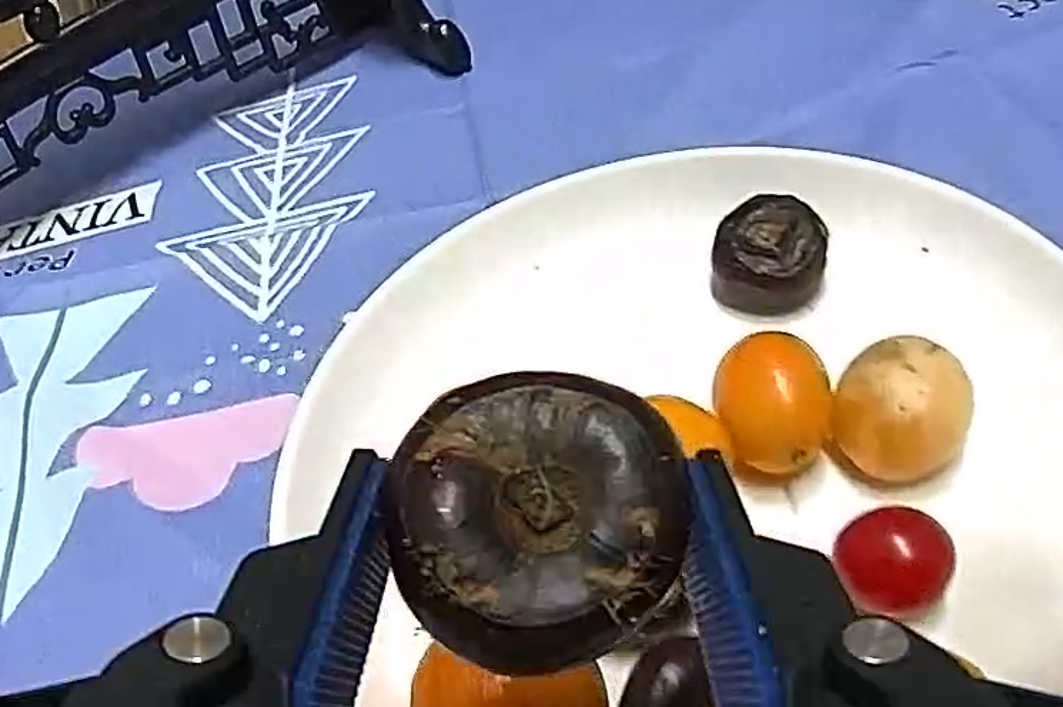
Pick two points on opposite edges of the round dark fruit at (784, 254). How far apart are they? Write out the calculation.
Actual span ≈ 3.9 cm
Opposite edges: (711, 254), (826, 254)
Span in the image = 826 - 711 = 115 px
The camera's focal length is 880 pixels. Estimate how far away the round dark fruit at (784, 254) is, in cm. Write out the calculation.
Depth = focal length · actual span / span in the image = 880 · 3.9 / 115 = 29.8 cm
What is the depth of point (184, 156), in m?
0.450
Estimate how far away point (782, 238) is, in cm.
28.3
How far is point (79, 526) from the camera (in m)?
0.269
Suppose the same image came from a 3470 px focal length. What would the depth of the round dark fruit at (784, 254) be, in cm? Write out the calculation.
Depth = focal length · actual span / span in the image = 3470 · 3.9 / 115 = 117.7 cm
